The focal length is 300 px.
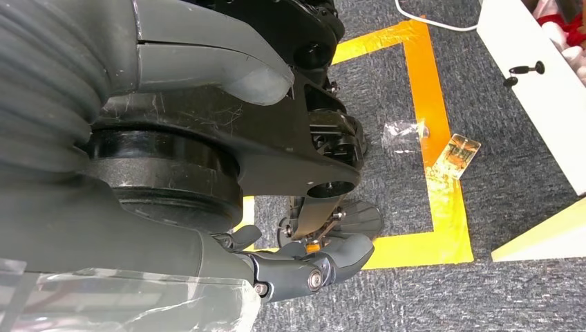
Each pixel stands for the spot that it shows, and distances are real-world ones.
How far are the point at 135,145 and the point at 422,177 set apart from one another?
69.0 centimetres

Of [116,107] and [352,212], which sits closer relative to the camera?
[116,107]

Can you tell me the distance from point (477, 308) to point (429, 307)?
0.291 feet

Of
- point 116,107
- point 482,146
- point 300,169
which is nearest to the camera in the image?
point 116,107

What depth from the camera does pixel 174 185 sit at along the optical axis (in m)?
0.16

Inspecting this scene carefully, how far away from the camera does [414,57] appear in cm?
85.0

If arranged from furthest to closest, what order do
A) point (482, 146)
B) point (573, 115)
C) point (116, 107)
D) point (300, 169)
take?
point (482, 146) → point (573, 115) → point (300, 169) → point (116, 107)

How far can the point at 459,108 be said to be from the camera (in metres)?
0.74

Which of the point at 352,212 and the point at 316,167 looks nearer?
the point at 316,167

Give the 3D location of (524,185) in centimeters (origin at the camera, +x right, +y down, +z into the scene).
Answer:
(49.2, 3.2, 62.4)

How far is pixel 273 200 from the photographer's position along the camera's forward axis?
0.87 m

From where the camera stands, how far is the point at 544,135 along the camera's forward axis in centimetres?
63.4

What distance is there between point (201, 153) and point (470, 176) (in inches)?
26.67

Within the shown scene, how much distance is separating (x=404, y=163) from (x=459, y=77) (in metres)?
0.27

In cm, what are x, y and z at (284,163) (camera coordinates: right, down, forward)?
(-0.6, -0.5, 24.0)

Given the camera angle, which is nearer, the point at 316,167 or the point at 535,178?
the point at 316,167

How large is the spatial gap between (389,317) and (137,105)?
67.2 centimetres

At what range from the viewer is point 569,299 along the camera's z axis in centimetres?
53.8

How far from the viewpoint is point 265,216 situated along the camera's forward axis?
855mm

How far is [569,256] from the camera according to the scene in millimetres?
557

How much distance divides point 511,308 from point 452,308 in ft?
0.33

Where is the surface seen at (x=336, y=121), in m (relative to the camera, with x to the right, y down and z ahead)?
(0.042, -0.046, 0.282)

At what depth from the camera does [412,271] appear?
2.156ft
